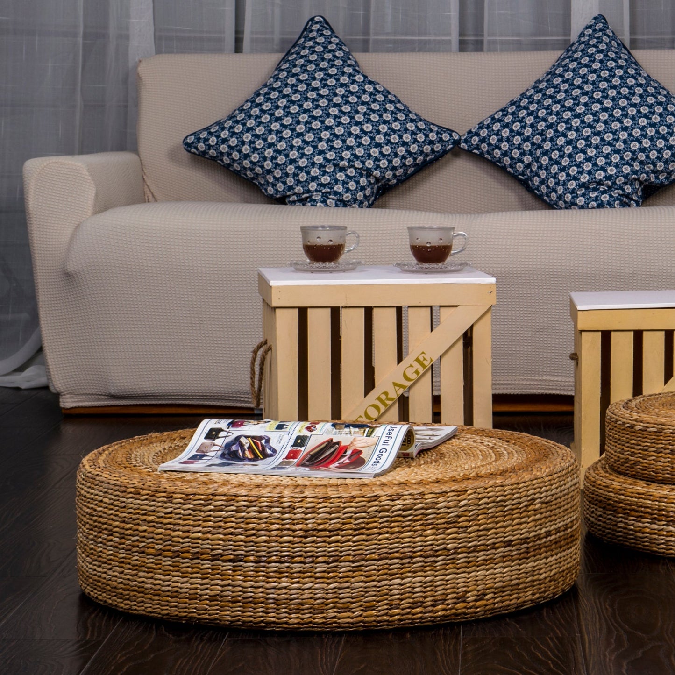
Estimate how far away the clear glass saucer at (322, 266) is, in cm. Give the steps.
Opposite edges: (292, 266), (361, 264)
Real size ≈ 11.8 cm
Apparent size = √((361 − 292)² + (266 − 264)²) = 69 px
Focal length ≈ 2140 px
Distance from the camera = focal length × real size / apparent size = 2140 × 11.8 / 69 = 366.0 cm
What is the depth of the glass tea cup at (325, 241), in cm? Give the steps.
Opposite edges: (302, 243), (358, 243)
Real size ≈ 9.5 cm
Apparent size = 358 − 302 = 56 px
Distance from the camera = focal length × real size / apparent size = 2140 × 9.5 / 56 = 363.0 cm
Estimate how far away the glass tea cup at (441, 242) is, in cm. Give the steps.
Opposite edges: (409, 243), (466, 243)
Real size ≈ 9.7 cm
Apparent size = 466 − 409 = 57 px
Distance from the camera = focal length × real size / apparent size = 2140 × 9.7 / 57 = 364.2 cm
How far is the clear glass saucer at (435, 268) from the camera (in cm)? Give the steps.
Opposite edges: (396, 267), (467, 265)
Real size ≈ 11.9 cm
Apparent size = √((467 − 396)² + (267 − 265)²) = 71 px
Distance from the camera = focal length × real size / apparent size = 2140 × 11.9 / 71 = 358.7 cm
